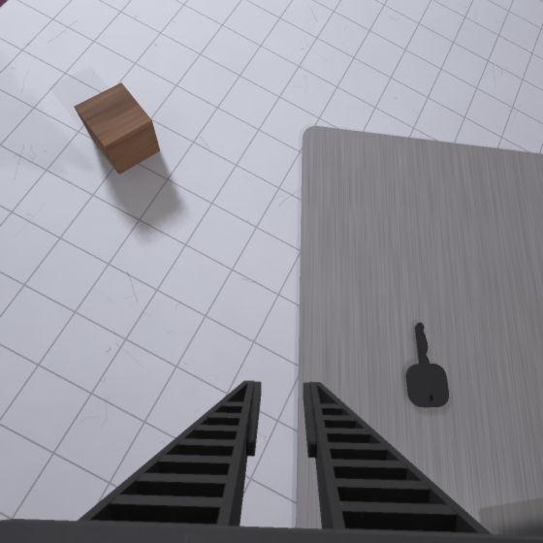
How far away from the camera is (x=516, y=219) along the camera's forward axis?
29.0 centimetres

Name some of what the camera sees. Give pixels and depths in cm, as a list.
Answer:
- key (426, 377): 24.3 cm
- block (119, 127): 22.8 cm

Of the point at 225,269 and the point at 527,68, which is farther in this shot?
the point at 527,68

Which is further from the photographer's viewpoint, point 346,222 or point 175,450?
point 346,222

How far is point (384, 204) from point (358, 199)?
0.021 m

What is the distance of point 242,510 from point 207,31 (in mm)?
351

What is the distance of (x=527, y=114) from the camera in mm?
324

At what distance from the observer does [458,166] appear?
11.63 inches

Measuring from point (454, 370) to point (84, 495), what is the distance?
24.3 centimetres

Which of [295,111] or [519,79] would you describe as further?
[519,79]

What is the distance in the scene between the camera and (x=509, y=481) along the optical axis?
236 mm

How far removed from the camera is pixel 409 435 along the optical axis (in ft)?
0.770

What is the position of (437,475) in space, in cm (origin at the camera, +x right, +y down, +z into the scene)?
(10.6, 13.0, 23.1)

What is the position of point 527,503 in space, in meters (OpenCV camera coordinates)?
(0.166, 0.150, 0.234)

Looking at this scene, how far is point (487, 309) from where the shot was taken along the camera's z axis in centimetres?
26.6

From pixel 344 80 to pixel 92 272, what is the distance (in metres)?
0.251

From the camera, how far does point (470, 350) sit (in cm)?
25.6

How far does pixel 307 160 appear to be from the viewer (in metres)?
0.277
